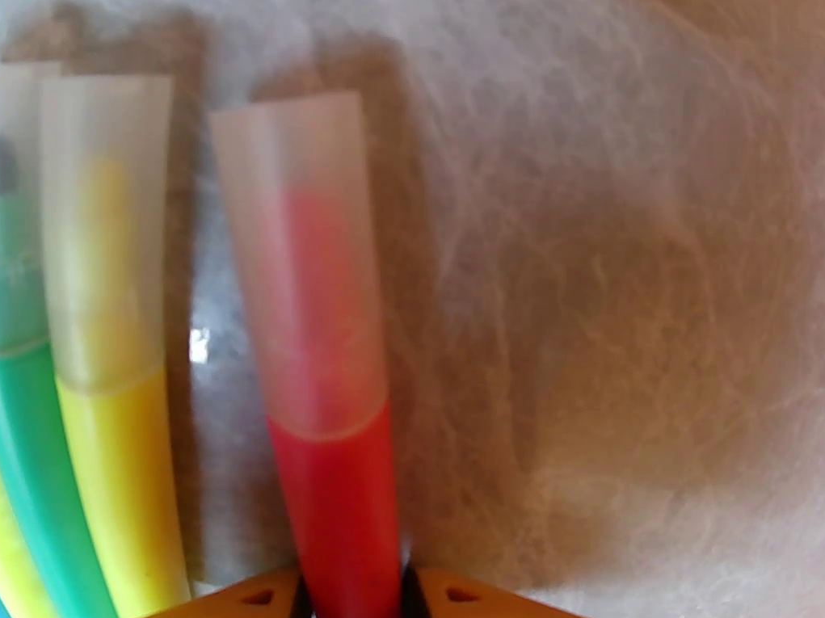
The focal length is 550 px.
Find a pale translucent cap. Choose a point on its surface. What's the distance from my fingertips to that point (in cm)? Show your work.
Where the fingertips would meet: pixel (358, 570), depth ≈ 9.0 cm
Pale translucent cap: pixel (289, 160), depth ≈ 4.9 cm
Ahead = object depth - fingertip depth = 4.9 - 9.0 = -4.1 cm
Right of the fingertips ≈ -0.7 cm
Down from the fingertips ≈ -6.2 cm
Straight-line distance = √(ahead² + right² + down²) = √((-4.1)² + (-0.7)² + (-6.2)²) = 7.5 cm
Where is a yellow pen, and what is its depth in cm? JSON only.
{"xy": [103, 125], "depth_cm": 5.0}
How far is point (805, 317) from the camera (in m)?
0.065
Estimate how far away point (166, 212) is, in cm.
6.3
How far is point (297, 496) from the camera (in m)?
0.064
